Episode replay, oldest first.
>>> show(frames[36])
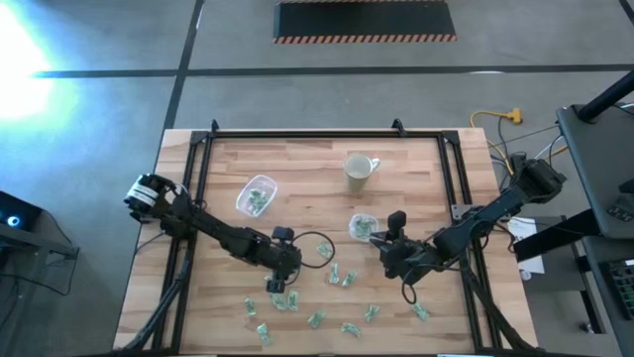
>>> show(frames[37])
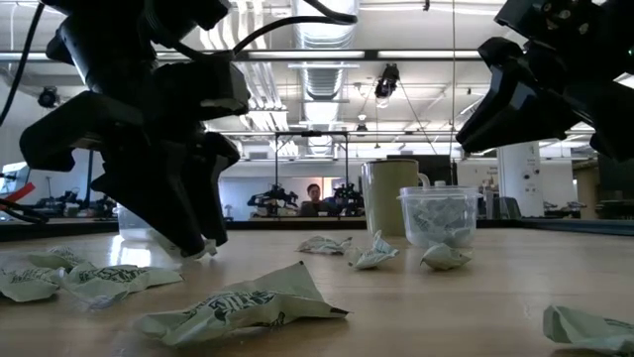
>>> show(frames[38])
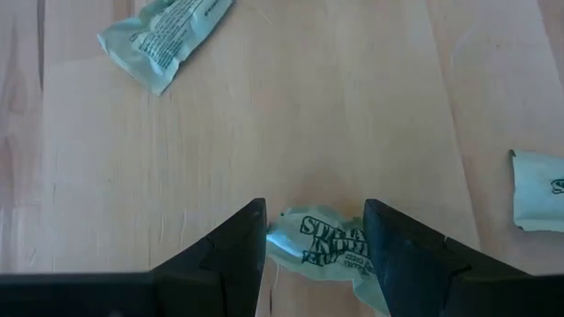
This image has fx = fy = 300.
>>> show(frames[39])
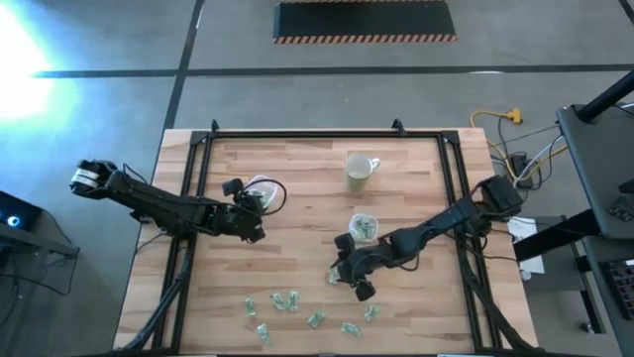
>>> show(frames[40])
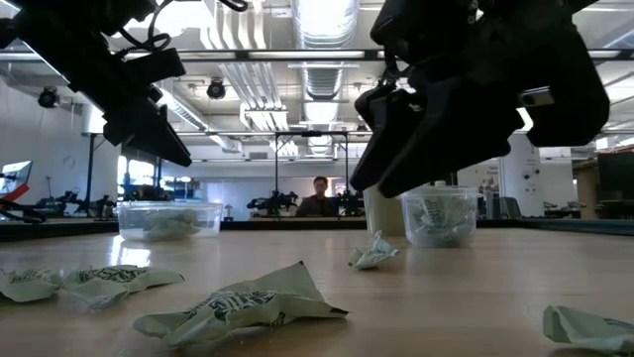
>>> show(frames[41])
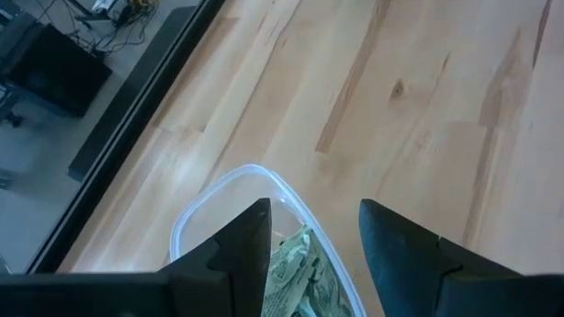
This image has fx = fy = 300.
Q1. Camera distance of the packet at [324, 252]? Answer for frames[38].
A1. 4.1 inches

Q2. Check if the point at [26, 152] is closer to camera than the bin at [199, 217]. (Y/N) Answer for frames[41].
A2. N

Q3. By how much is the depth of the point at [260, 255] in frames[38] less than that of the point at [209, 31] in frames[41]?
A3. 11.6 inches

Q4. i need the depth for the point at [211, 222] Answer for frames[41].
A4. 10.1 inches

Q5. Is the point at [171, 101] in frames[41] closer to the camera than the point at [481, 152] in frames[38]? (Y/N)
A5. N

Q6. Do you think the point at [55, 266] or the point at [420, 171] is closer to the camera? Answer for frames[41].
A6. the point at [420, 171]

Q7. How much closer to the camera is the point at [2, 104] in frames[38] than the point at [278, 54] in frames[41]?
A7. 7.0 inches

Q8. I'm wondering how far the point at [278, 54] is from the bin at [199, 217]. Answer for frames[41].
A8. 7.1 inches

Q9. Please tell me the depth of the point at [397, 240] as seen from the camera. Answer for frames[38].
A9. 3.1 inches

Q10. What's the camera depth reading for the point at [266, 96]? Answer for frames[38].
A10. 4.9 inches

